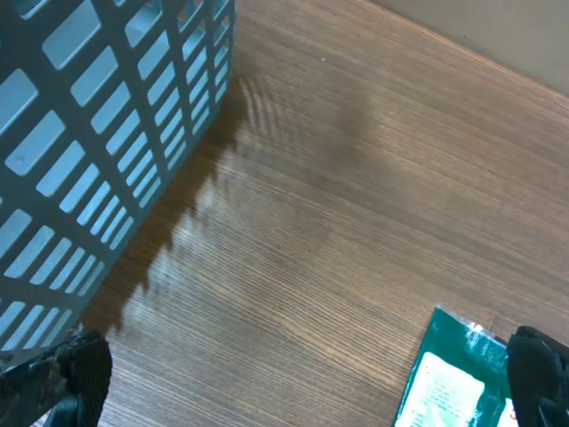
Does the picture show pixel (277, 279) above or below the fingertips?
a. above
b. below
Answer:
a
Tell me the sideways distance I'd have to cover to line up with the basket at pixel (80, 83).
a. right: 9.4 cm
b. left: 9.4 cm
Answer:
b
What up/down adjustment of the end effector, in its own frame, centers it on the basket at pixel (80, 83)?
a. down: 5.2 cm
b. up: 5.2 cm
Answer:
b
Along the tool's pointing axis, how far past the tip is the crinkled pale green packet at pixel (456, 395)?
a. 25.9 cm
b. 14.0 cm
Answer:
b
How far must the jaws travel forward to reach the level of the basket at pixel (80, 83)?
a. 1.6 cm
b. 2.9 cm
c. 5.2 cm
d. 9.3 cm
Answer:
d
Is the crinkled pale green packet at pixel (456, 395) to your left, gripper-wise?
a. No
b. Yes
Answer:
a
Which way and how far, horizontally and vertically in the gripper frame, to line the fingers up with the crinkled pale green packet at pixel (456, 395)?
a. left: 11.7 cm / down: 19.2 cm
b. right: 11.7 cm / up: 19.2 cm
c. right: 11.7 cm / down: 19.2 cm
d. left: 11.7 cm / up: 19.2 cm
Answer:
c
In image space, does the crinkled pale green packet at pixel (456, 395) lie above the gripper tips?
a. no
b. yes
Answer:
a
